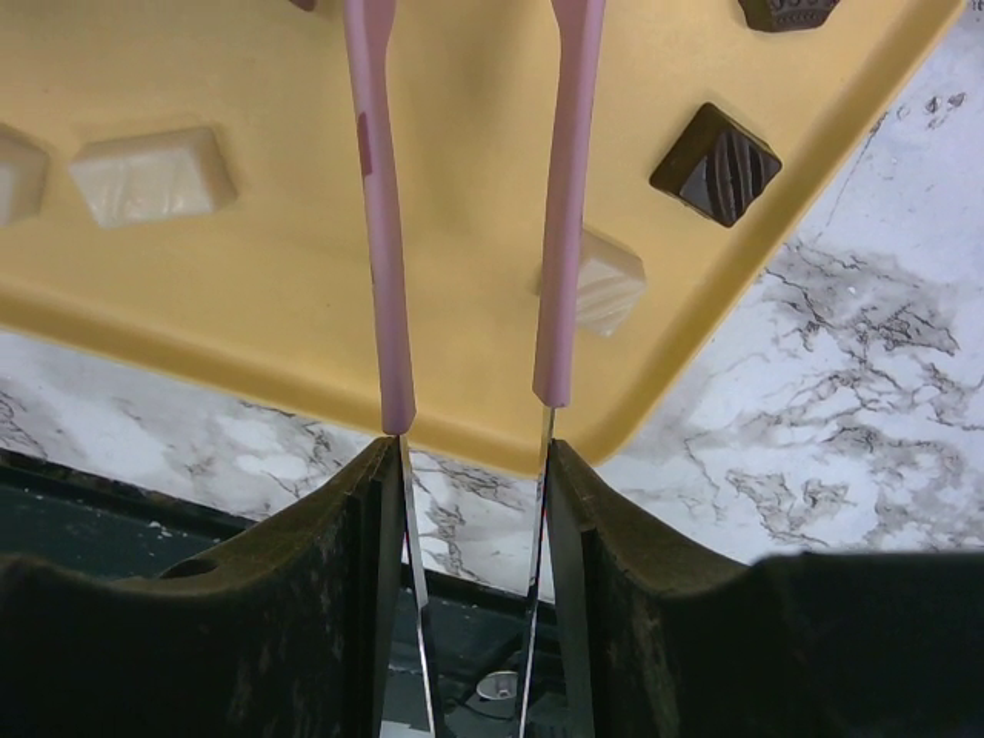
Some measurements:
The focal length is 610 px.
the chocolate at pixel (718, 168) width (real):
2.8 cm
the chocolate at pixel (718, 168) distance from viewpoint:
16.7 cm
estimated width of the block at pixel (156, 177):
2.1 cm
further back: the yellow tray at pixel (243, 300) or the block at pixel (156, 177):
the yellow tray
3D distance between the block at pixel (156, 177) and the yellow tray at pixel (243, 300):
4.8 cm
